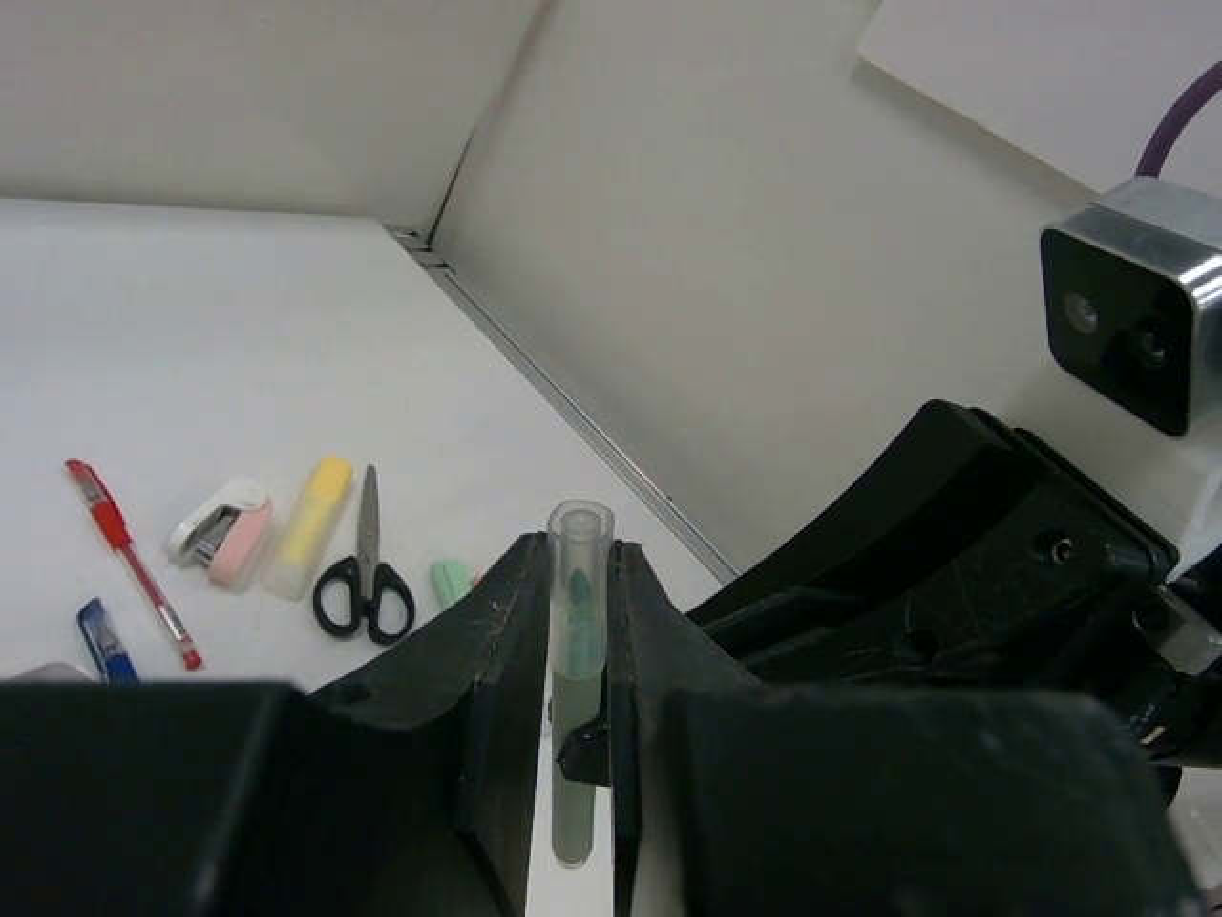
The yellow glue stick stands 17 mm high.
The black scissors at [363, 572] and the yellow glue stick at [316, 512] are 50 mm apart.
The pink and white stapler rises 25 mm from the work surface.
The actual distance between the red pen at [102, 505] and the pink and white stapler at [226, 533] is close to 67 mm.
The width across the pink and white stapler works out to 41 mm.
